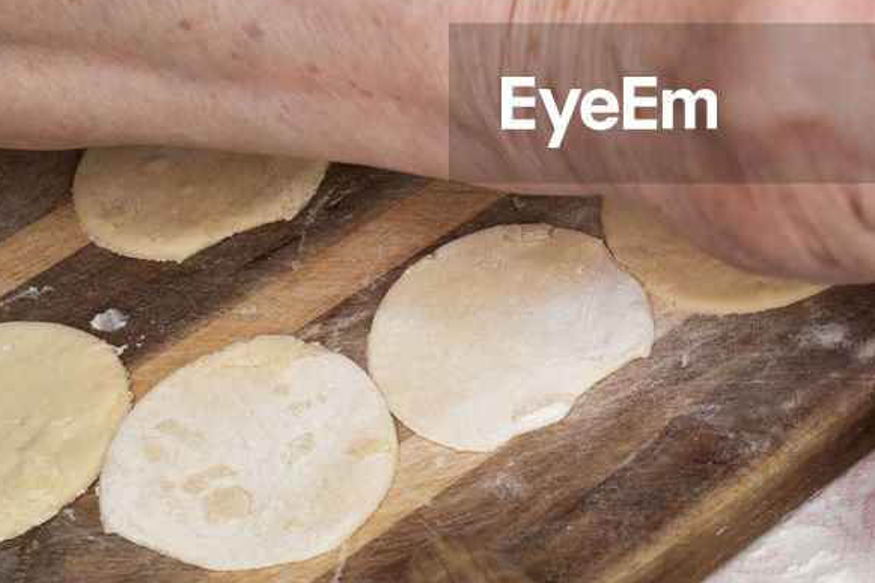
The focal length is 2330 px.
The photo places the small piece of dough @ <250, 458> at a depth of 64.4 cm.
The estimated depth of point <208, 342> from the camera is 67.6 cm.
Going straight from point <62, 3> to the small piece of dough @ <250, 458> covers 13.5 cm.
